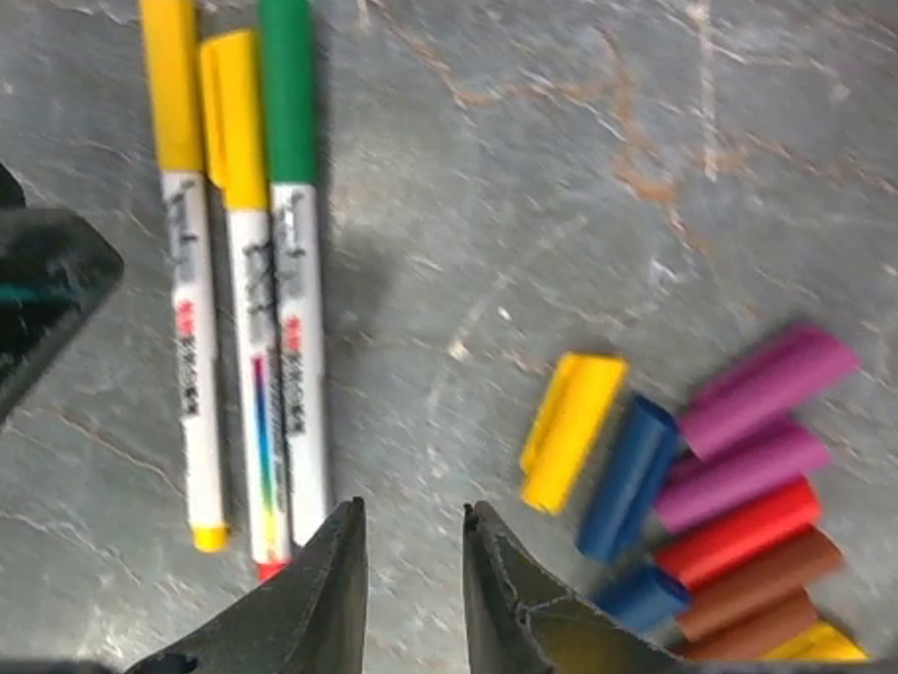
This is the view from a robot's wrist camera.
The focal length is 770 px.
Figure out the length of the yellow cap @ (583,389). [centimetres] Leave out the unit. 4.1
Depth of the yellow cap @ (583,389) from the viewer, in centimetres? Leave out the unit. 18.5
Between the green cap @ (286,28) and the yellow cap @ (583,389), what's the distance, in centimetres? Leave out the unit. 10.7
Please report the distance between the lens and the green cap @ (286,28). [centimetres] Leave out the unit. 17.2
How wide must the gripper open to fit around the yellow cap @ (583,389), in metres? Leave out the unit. 0.016
